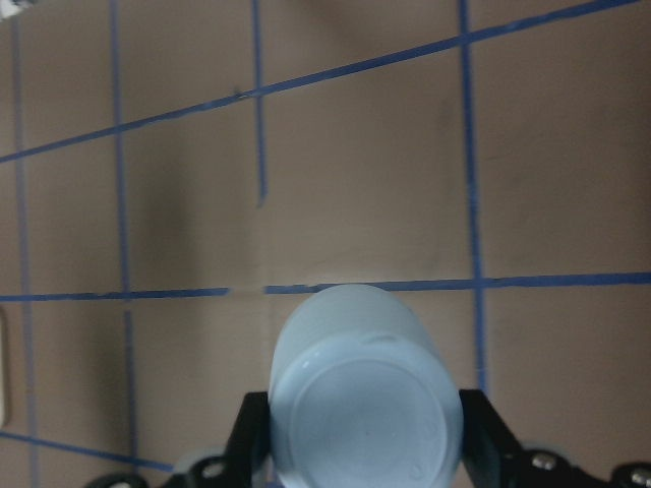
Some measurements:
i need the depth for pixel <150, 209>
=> 65.4cm
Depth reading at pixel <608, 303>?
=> 41.2cm
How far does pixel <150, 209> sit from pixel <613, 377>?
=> 57.6cm
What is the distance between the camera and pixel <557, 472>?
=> 10.7cm
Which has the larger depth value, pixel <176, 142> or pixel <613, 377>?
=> Pixel <176, 142>
